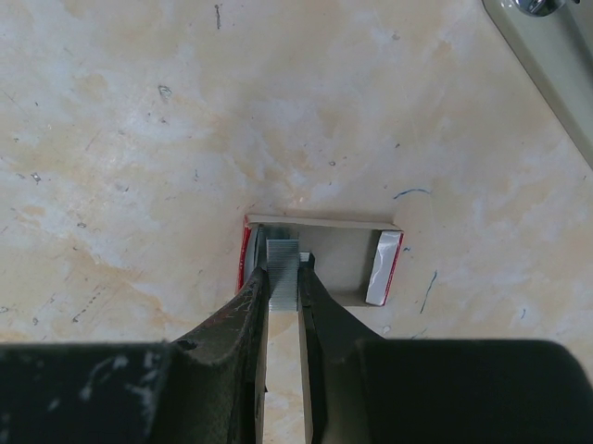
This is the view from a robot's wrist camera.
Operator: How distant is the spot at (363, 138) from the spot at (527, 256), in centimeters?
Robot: 11.4 cm.
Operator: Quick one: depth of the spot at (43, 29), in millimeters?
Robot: 113 mm.
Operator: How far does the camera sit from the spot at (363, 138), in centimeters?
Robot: 14.7 cm.
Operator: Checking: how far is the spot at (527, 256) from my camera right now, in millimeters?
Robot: 188 mm.
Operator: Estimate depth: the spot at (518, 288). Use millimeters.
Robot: 194 mm.
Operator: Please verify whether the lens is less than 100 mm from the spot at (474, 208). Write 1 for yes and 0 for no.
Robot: 0
